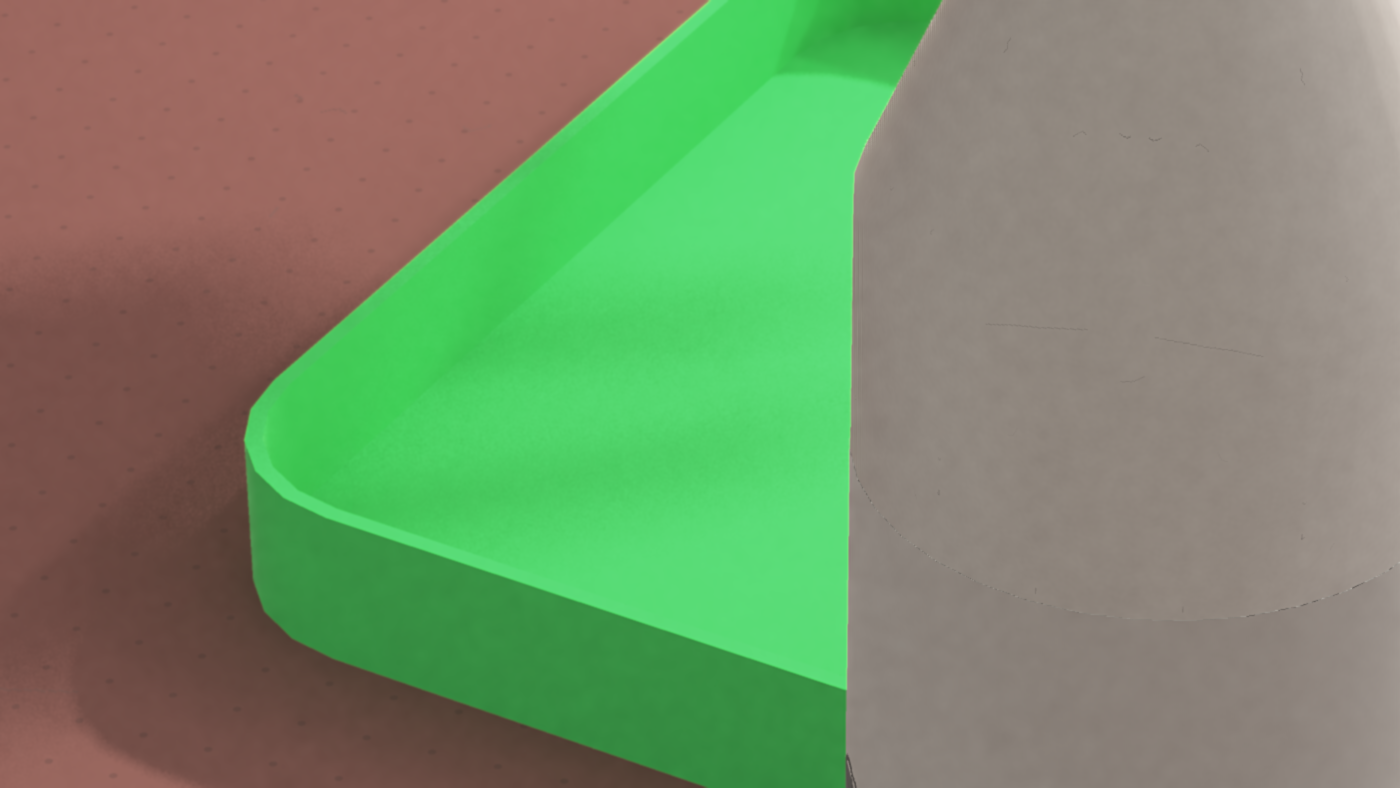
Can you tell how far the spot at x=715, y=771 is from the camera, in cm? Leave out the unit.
85.4
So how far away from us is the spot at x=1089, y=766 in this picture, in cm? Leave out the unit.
65.2
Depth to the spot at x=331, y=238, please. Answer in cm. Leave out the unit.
99.5
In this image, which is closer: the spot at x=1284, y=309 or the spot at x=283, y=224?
spot at x=1284, y=309
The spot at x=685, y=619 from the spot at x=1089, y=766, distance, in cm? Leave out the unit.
24.3
